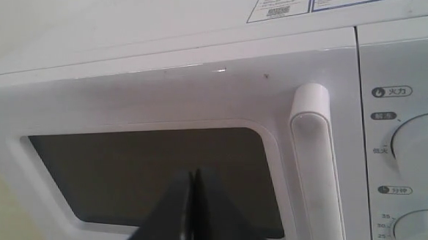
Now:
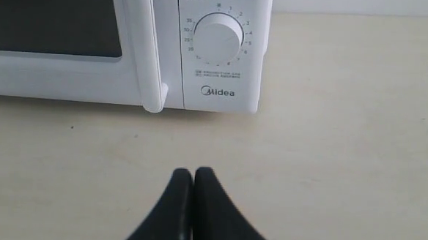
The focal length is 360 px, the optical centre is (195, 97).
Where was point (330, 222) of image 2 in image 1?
out of view
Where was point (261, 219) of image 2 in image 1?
out of view
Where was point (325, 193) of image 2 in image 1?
out of view
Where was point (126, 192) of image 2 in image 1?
out of view
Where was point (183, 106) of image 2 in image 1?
out of view
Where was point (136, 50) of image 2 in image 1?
out of view
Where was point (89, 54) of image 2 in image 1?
hidden
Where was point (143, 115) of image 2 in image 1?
out of view
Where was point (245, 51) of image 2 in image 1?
out of view
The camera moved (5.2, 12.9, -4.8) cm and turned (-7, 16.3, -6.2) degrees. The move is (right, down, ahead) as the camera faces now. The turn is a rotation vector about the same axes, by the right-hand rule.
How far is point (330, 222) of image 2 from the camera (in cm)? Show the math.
Match in image 1: out of view, so can't triangulate
Estimated depth ≈ 30.6 cm
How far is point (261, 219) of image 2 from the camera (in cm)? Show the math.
Match in image 1: out of view, so can't triangulate
Estimated depth ≈ 30.9 cm
